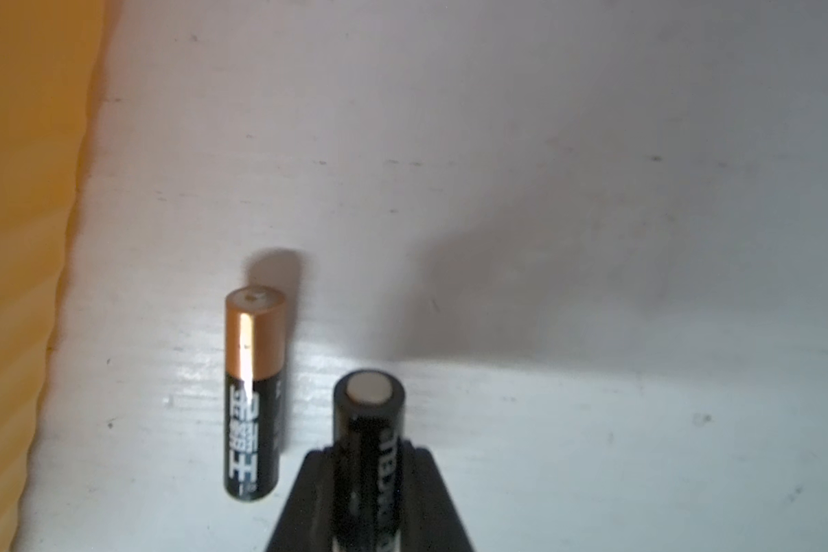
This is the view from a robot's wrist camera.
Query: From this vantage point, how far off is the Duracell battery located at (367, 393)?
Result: 8.4 centimetres
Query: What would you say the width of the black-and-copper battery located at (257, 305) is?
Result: 1.3 centimetres
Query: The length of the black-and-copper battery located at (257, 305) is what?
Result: 4.9 centimetres
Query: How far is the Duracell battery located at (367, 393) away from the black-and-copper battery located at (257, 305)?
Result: 3.1 centimetres
